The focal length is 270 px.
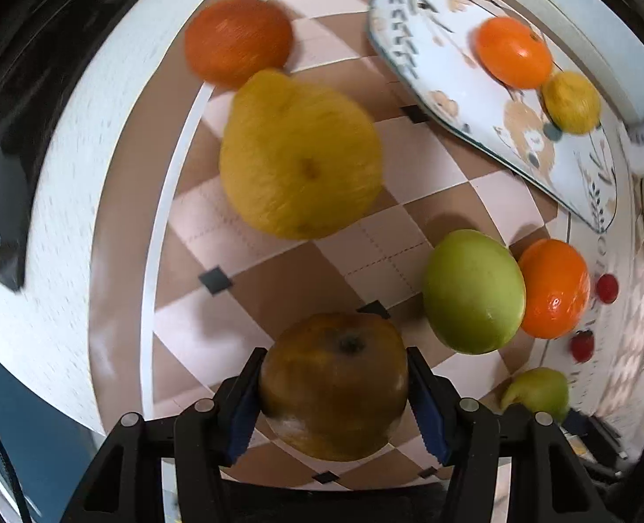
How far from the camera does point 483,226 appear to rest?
144mm

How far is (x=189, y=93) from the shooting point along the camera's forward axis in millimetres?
119

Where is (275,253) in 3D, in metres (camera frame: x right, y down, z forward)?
(-0.022, -0.004, 0.129)

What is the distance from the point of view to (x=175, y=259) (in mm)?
123

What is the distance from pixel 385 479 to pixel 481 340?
0.441 ft

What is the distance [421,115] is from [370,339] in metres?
0.131

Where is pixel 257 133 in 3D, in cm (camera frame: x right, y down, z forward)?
(-1.9, -3.8, 7.2)

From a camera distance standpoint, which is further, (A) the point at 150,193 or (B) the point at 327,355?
(A) the point at 150,193

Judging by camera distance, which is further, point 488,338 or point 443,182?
point 443,182

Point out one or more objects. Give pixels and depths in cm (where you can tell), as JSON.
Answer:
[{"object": "brown pear", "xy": [334, 385], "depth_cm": 7.4}, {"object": "small dark orange", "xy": [238, 40]}, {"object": "yellow pear-shaped fruit", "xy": [299, 156], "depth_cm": 7.2}, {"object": "lemon", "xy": [570, 100]}]

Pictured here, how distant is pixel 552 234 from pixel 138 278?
28.3 centimetres

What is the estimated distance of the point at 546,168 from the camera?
0.464 ft

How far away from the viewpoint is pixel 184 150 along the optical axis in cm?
12.1

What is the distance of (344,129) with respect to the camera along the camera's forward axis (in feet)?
0.245

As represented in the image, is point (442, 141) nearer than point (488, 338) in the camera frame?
No

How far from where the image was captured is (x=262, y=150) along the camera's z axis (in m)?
0.072

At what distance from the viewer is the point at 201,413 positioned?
65mm

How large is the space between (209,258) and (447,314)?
0.373 ft
